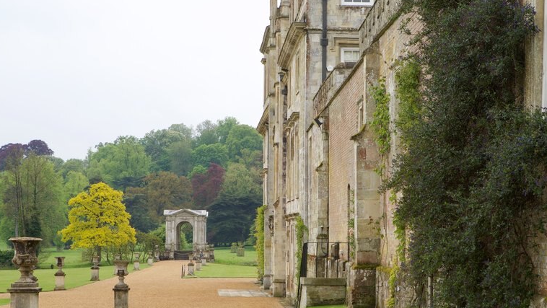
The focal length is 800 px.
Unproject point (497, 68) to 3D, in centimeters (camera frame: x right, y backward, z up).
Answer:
(258, -922, 99)

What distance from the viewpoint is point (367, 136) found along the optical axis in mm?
18377

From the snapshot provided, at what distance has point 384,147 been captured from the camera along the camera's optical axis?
17259 millimetres

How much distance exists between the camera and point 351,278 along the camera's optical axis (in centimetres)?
1853

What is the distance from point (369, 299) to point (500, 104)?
29.9ft

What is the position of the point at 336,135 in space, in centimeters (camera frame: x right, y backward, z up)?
(192, -2438, 55)

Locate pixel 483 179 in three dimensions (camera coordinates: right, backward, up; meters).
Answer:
(2.47, -9.38, -0.30)

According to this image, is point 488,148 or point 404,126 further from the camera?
point 404,126

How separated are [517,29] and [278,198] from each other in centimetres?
2894

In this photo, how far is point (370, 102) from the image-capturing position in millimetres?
18048

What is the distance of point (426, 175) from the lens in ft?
34.8

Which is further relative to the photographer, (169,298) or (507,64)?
(169,298)

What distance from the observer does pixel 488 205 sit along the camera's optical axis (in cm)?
881

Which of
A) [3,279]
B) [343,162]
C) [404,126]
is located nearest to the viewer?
[404,126]

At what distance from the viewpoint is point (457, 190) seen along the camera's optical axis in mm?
9739

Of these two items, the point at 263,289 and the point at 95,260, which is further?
the point at 95,260

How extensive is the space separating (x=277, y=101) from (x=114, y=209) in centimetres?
3622

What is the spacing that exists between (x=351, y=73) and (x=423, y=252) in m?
10.6

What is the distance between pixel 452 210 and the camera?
10248 millimetres

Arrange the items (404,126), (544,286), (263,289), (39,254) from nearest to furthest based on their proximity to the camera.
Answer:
(544,286), (404,126), (263,289), (39,254)

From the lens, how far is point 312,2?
28.5 m

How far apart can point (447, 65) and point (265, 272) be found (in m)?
31.3

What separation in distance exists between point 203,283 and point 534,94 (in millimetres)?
36960
